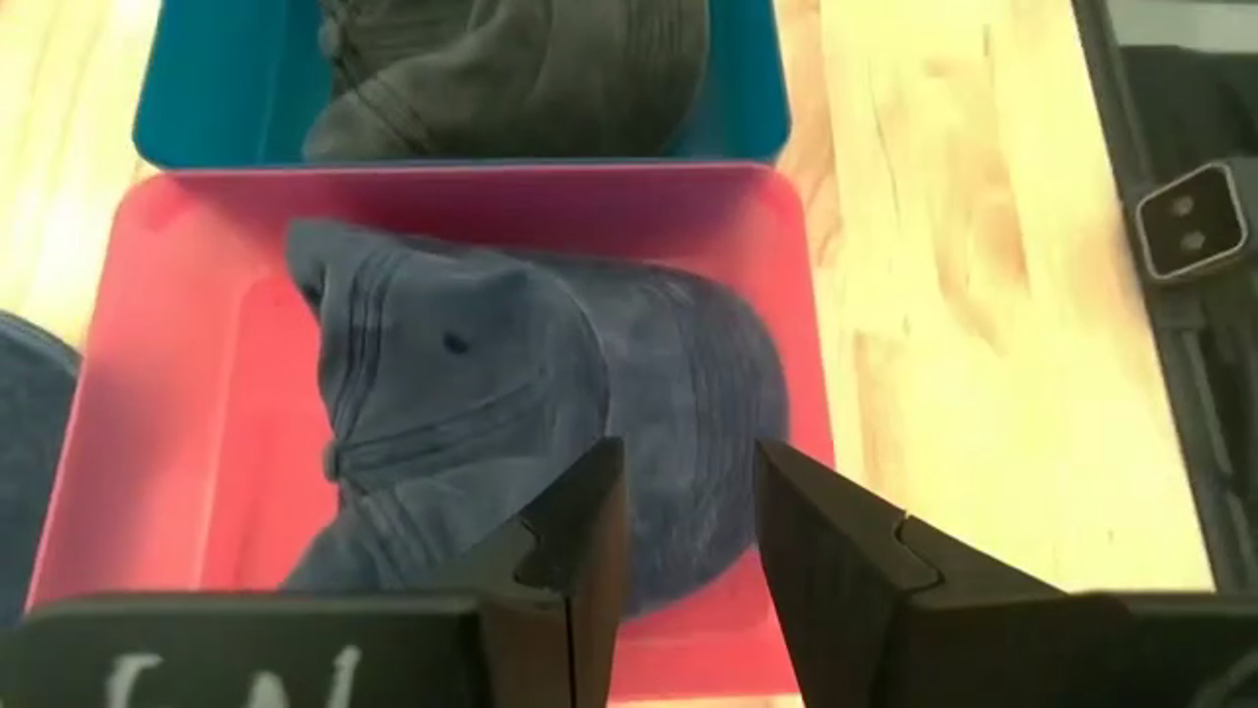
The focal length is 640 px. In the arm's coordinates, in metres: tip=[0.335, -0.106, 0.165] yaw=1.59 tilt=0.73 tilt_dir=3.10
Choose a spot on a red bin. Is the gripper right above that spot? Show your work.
Red bin: at (177, 295)
Spot straight below the gripper: (638, 559)
Gap right in the image ≈ -0.190 m
Gap up in the image ≈ 0.099 m
Image right, in the arm's axes = (cos(yaw), sin(yaw)) = (cos(1.59), sin(1.59)) = (-0.019, 1.000)
Image up, in the arm's axes = (-sin(yaw), cos(yaw)) = (-1.000, -0.019)
Move = gap right × image right + gap up × image up = -0.190 × (-0.019, 1.000) + 0.099 × (-1.000, -0.019) = (-0.095, -0.192) m
Goal = tip + move = (0.335, -0.106) + (-0.095, -0.192) = (0.240, -0.298) m
Distance to move = √((-0.095)² + (-0.192)²) = 0.214 m
Lined up (within 0.02 m)? 0.214 ≥ 0.02, so no
